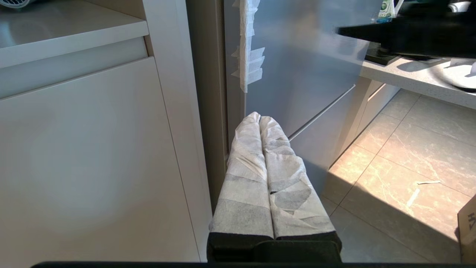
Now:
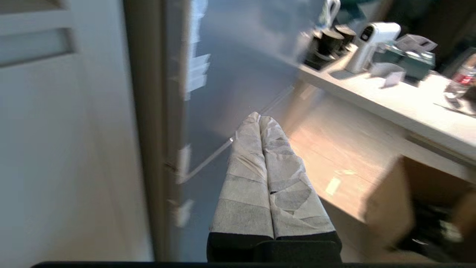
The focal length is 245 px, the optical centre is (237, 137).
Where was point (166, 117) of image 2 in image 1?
[227, 112]
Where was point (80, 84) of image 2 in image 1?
[156, 82]
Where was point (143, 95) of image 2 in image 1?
[207, 94]
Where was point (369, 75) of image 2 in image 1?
[449, 63]
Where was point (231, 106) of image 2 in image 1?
[288, 102]
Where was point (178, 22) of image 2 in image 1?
[235, 19]
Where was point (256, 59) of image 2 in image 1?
[312, 53]
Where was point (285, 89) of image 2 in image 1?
[345, 87]
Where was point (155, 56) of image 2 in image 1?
[216, 56]
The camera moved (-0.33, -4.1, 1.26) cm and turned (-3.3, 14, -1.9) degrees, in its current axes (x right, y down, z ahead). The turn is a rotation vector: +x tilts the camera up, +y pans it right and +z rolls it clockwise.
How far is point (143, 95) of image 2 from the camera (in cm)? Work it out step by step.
In image 1: (207, 94)
Lens distortion: small
Corrected for the turn = (207, 94) rotated by (3.3, -14, 1.9) degrees = (144, 74)
Parallax in y = 74 - 95 = -21 px
Pixels from centre = 74 - 137 = -63 px
Depth = (focal length * move down - pixels from centre * move ahead) / parallax = (245 * (-4.1) - (-63) * 1.26) / (-21) = (-1004.5 - (-79.38)) / (-21) = -925.12 / (-21) = 44.1 cm
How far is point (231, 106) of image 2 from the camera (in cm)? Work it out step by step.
In image 1: (288, 102)
Lens distortion: small
Corrected for the turn = (288, 102) rotated by (3.3, -14, 1.9) degrees = (229, 89)
Parallax in y = 89 - 106 = -17 px
Pixels from centre = 89 - 137 = -48 px
Depth = (focal length * move down - pixels from centre * move ahead) / parallax = (245 * (-4.1) - (-48) * 1.26) / (-17) = (-1004.5 - (-60.48)) / (-17) = -944.02 / (-17) = 55.5 cm
